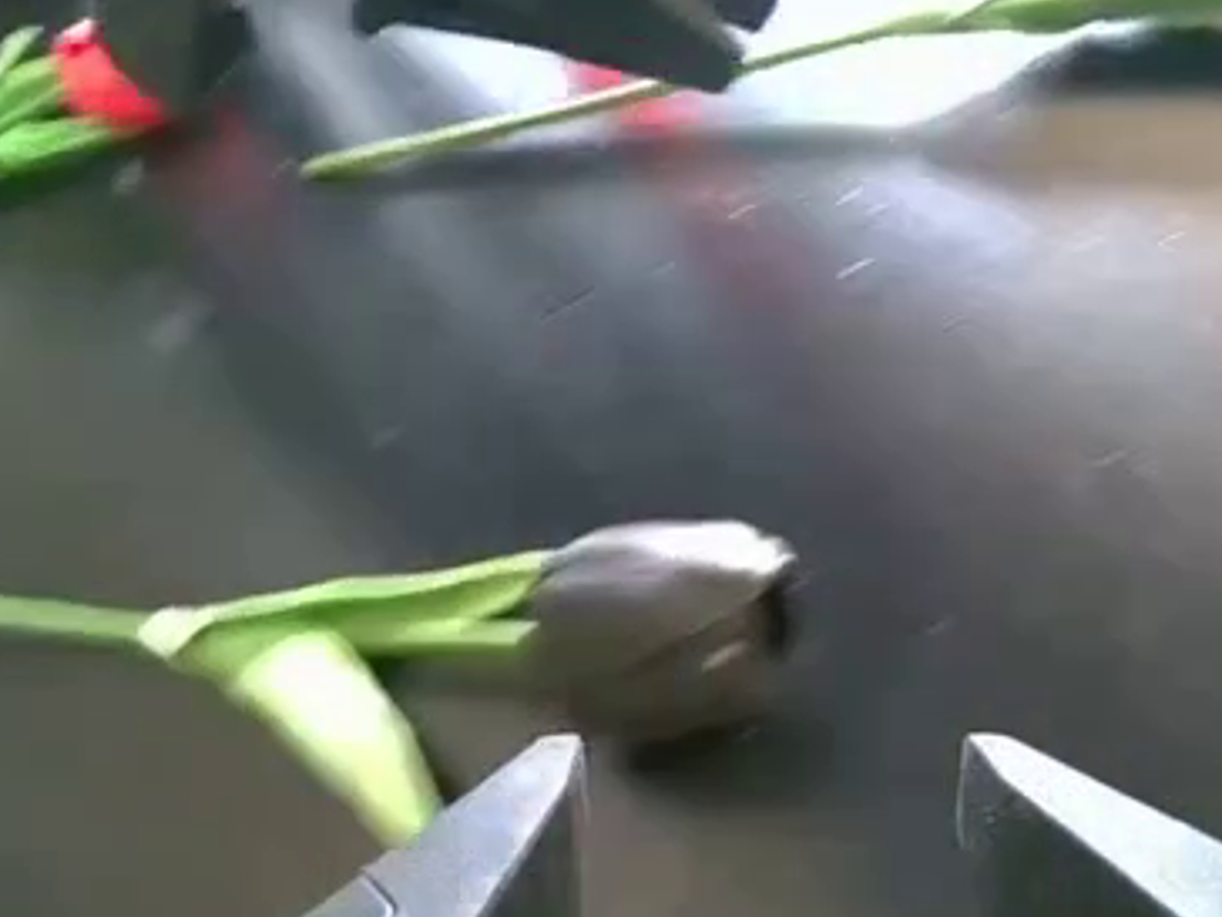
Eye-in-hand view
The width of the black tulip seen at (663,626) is forty-one millimetres.
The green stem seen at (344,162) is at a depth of three hundred forty millimetres.
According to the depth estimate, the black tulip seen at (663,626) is one hundred sixty-six millimetres from the camera.
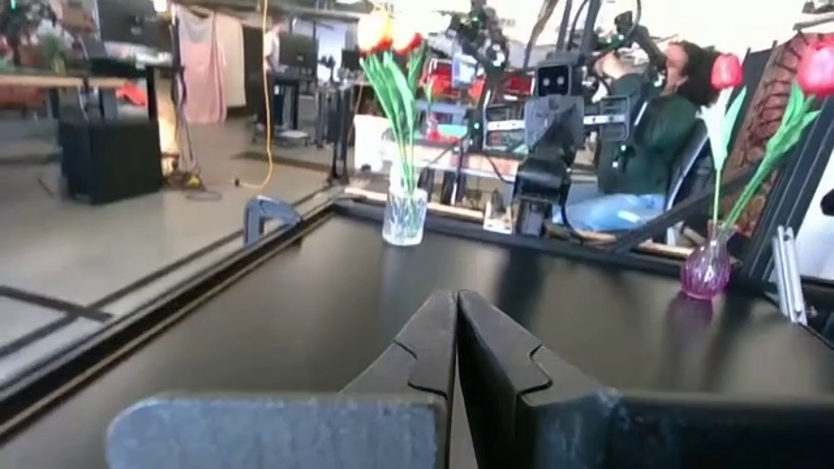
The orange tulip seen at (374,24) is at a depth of five hundred forty-nine millimetres.
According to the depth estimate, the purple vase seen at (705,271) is five hundred ninety-seven millimetres from the camera.
